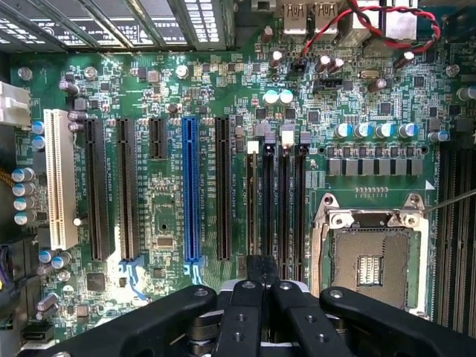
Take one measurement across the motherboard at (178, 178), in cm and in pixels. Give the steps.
Actual span ≈ 27.1 cm
Edges: (20, 188), (438, 164)
Span in the image = √((438 - 20)² + (188 - 164)²) = 419 px
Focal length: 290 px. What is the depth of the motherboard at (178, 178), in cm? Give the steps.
Distance = focal length × actual span / span in the image = 290 × 27.1 / 419 = 18.8 cm
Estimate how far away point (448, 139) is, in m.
0.186
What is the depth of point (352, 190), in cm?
19.1
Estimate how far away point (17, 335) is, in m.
0.193
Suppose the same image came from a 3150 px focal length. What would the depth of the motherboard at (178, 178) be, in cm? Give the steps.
Distance = focal length × actual span / span in the image = 3150 × 27.1 / 419 = 203.7 cm
